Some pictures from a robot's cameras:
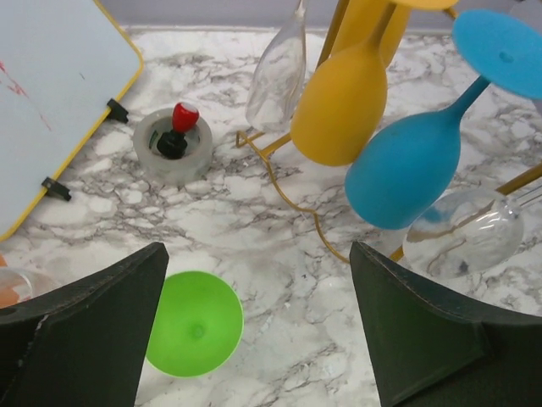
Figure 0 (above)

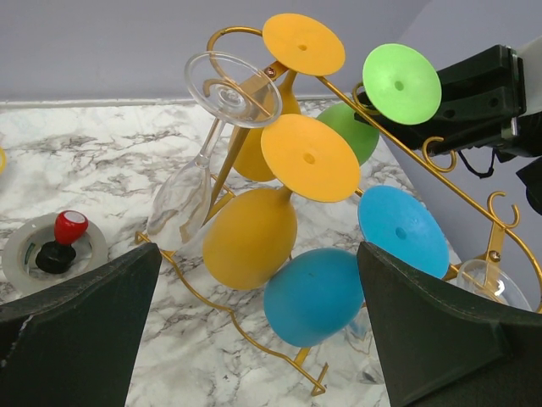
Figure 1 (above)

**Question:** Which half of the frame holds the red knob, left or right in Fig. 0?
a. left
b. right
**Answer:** a

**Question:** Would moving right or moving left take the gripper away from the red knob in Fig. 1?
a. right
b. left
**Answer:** a

